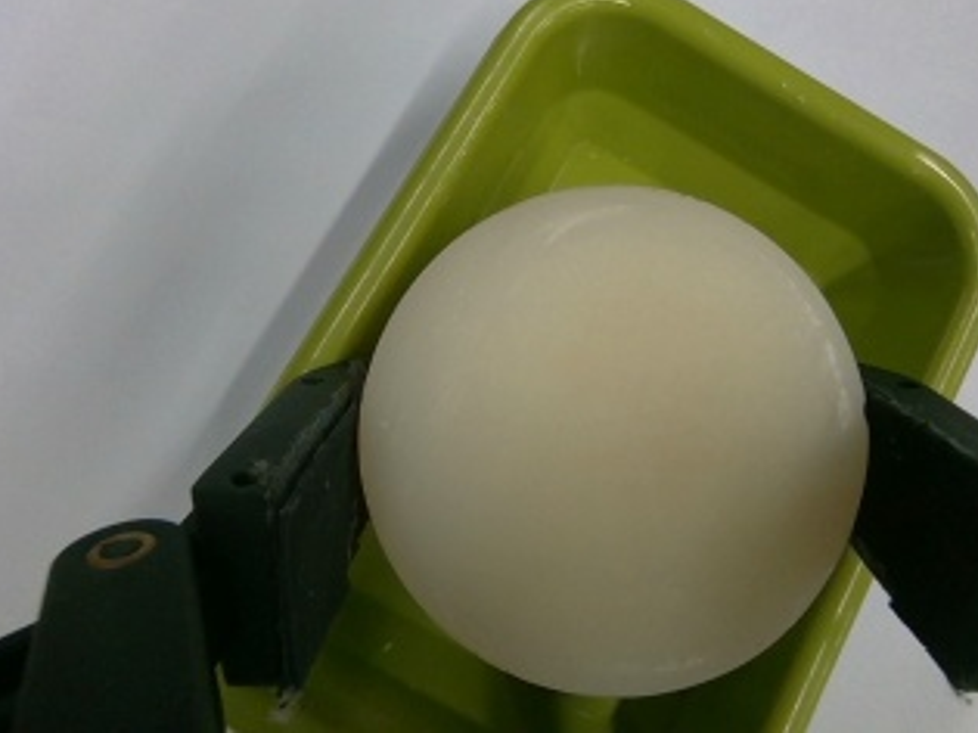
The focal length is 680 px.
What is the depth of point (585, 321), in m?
0.077
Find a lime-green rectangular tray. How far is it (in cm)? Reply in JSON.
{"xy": [619, 91], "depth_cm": 12.3}
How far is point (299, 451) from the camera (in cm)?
7.1
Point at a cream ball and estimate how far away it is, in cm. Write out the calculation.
Location: (616, 433)
Edge pixels: (361, 441), (864, 441)
Apparent size = 864 - 361 = 503 px
Real size ≈ 6.0 cm
Distance = focal length × real size / apparent size = 680 × 6.0 / 503 = 8.1 cm
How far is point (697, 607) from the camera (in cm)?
7.7
